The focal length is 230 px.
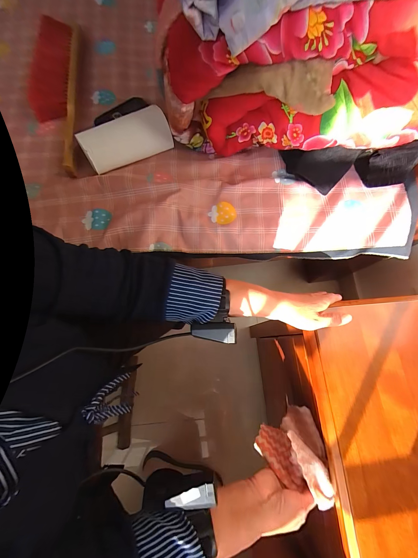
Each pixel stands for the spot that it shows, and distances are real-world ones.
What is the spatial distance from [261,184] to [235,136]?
0.305 feet

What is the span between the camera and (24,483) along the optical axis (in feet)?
0.643

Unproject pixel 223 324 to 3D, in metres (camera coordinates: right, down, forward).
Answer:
(0.022, 0.069, 0.349)

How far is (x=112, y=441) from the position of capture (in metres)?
0.699

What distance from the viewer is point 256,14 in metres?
0.245

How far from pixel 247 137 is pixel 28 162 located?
0.412 metres

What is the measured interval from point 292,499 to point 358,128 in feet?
1.867

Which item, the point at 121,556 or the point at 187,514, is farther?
the point at 187,514

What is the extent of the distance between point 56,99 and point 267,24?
405 mm

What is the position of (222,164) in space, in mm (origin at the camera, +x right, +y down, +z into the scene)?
(26, -221, 441)

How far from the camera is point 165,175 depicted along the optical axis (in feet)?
1.405

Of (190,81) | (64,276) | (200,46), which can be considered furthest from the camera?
(190,81)

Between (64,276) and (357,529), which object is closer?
(64,276)

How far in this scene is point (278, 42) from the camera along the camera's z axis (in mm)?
272

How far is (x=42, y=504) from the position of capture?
0.678 feet

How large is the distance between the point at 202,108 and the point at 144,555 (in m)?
0.629

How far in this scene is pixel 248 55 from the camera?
0.290m

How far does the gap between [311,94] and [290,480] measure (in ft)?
1.906

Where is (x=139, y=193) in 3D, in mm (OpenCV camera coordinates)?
(-124, -153, 407)

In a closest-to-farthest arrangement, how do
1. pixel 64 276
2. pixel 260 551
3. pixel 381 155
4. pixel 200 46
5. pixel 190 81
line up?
pixel 64 276, pixel 200 46, pixel 190 81, pixel 381 155, pixel 260 551

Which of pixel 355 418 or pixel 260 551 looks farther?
pixel 260 551

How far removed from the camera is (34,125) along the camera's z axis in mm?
460

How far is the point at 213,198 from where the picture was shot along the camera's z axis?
426 mm
